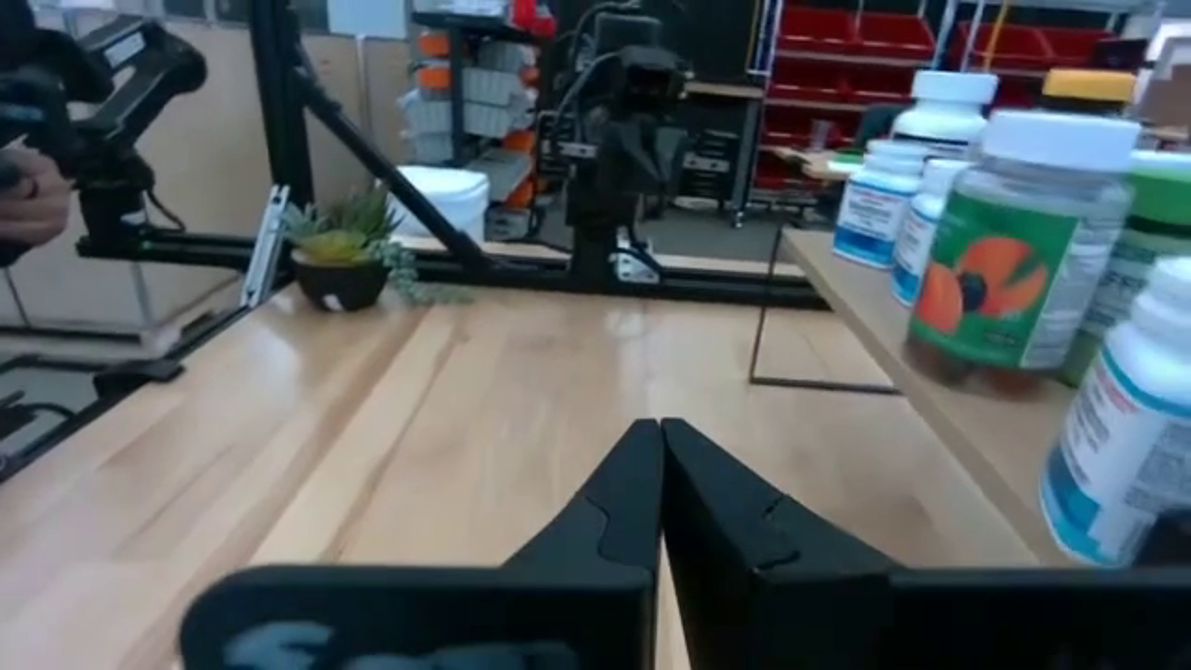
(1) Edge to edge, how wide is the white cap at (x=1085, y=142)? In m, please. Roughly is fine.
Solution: Roughly 0.02 meters
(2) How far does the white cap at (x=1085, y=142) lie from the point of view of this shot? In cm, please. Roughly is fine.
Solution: Roughly 23 centimeters
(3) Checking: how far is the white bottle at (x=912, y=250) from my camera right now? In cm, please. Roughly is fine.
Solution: Roughly 35 centimeters
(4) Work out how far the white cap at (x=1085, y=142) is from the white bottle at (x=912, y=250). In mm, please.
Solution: Roughly 130 millimeters
